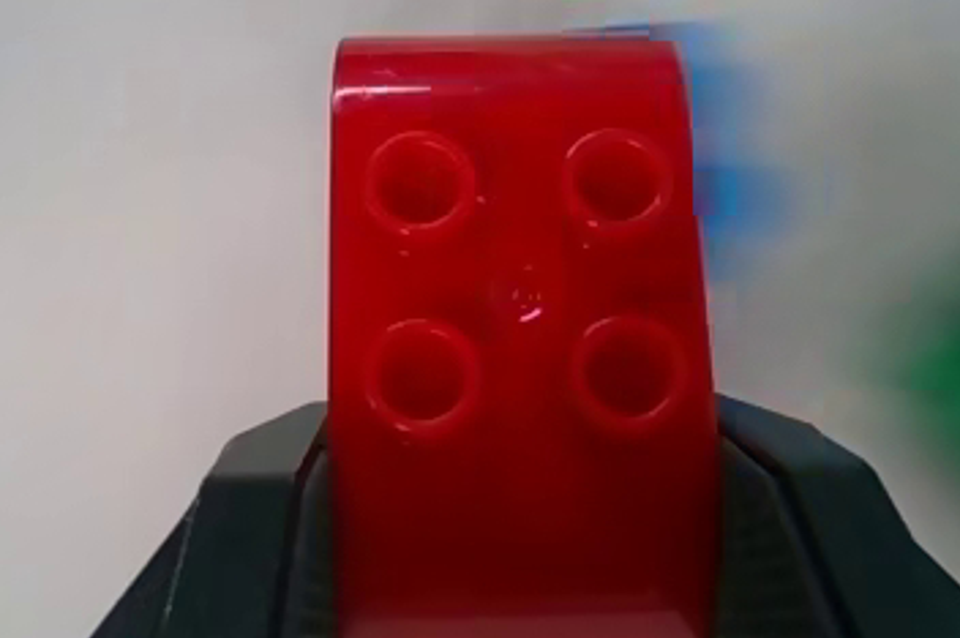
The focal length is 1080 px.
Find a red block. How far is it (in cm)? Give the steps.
Location: (527, 407)
Edge pixels: (329, 362), (711, 354)
Apparent size = √((711 - 329)² + (362 - 354)²) = 382 px
True size ≈ 3.0 cm
Distance = focal length × true size / apparent size = 1080 × 3.0 / 382 = 8.5 cm
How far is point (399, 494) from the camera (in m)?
0.084
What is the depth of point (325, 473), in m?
0.082
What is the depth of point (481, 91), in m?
0.092
